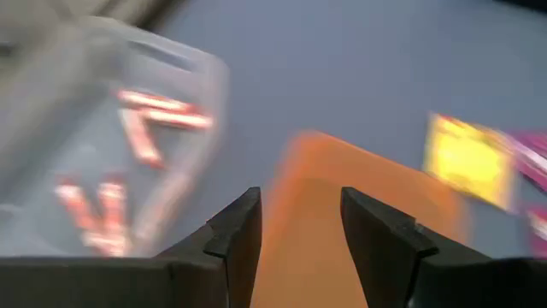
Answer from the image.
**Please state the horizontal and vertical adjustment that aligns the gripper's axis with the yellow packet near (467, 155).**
right: 179mm and down: 36mm

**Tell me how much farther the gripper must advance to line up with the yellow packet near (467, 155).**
159mm

